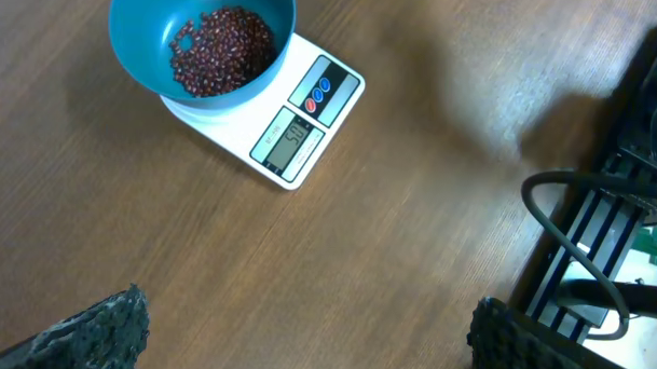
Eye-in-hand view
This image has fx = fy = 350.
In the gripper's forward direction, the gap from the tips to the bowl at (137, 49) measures 29.0 cm.
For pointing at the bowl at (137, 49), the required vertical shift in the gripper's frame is up.
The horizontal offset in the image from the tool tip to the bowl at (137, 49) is 17.2 cm to the left.
